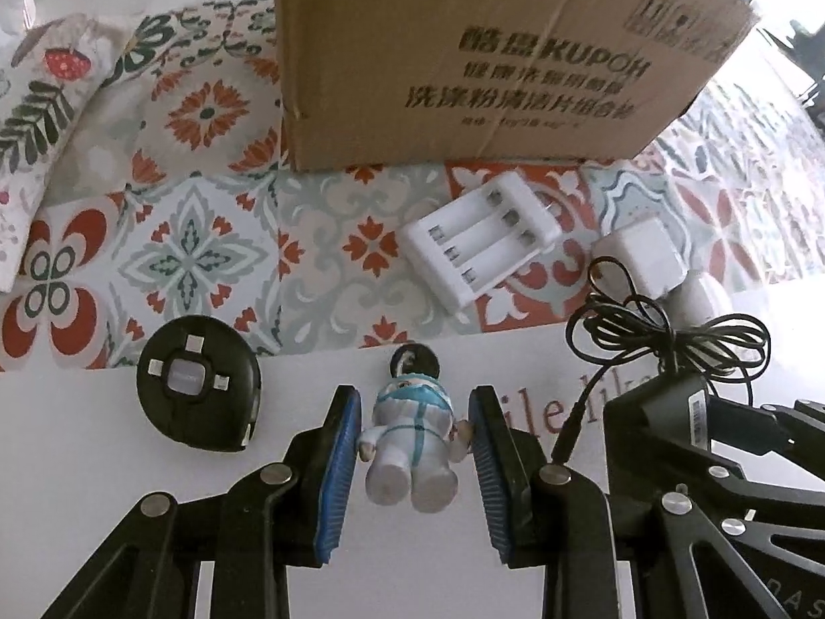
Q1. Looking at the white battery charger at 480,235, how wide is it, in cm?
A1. 4.8 centimetres wide.

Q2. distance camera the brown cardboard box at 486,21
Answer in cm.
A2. The brown cardboard box at 486,21 sits about 12.5 centimetres away.

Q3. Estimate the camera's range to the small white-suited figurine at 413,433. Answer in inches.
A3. Approximately 4.0 inches.

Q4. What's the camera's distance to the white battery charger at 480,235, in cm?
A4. Looks like 20.5 centimetres.

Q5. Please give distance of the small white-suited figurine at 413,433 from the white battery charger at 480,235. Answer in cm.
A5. The distance is about 12.6 centimetres.

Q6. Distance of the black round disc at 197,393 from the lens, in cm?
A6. It's about 13.9 centimetres away.

